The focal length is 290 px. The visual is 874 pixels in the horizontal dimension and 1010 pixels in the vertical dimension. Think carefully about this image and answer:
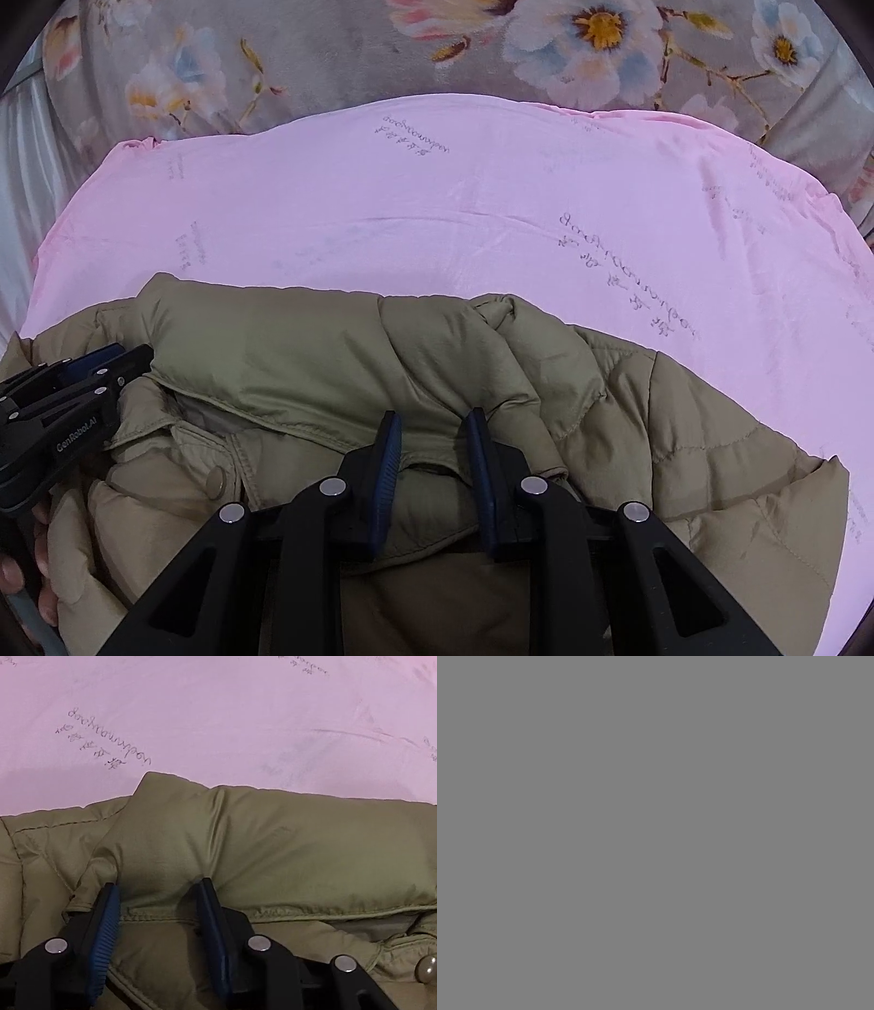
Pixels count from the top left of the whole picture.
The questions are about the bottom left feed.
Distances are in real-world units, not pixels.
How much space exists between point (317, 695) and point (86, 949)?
0.272 metres

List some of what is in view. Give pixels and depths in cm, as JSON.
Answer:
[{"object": "khaki jacket", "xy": [275, 848], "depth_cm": 11.6}, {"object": "pink sheet", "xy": [110, 695], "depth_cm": 22.1}]

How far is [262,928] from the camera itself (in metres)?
0.104

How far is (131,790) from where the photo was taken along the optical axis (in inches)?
6.59

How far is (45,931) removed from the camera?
0.087m

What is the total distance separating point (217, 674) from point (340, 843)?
20.5 cm

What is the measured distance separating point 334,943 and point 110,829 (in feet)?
0.323

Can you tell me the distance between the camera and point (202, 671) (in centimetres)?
24.8

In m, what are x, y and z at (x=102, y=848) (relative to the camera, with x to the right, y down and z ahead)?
(-0.044, 0.006, 0.106)

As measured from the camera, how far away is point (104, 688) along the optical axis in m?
0.228

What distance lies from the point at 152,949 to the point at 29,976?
0.047 m

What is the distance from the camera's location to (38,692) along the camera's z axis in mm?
212

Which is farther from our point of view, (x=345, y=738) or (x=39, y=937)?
(x=345, y=738)

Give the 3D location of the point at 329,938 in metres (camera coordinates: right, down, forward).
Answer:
(0.043, 0.040, 0.101)

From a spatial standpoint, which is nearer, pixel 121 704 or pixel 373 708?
pixel 121 704

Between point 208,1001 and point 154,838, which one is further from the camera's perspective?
point 154,838

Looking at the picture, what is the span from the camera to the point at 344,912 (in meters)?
0.109

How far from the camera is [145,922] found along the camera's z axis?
10.4 cm
